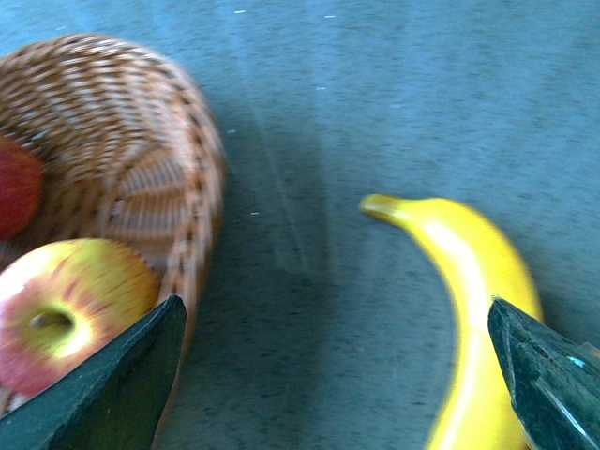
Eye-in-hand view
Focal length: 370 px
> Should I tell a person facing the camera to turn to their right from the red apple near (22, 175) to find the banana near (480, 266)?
no
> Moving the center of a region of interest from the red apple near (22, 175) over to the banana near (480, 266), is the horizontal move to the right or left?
right
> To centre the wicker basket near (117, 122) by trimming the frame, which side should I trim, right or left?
right
